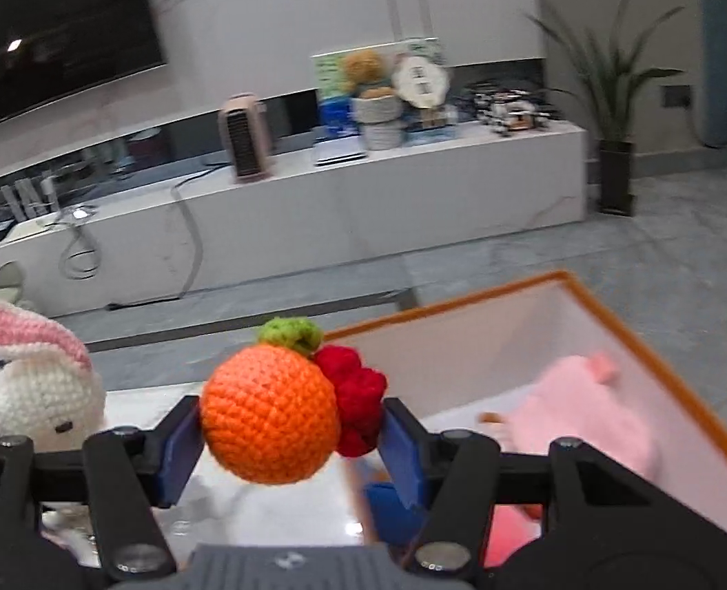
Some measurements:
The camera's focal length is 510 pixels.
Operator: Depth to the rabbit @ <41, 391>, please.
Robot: 0.178 m.
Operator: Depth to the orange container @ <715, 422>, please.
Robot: 0.243 m.
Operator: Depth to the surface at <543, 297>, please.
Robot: 0.404 m.
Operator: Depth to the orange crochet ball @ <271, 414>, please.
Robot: 0.118 m.
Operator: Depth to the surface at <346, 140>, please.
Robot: 1.563 m.
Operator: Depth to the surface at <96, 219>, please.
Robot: 1.397 m.
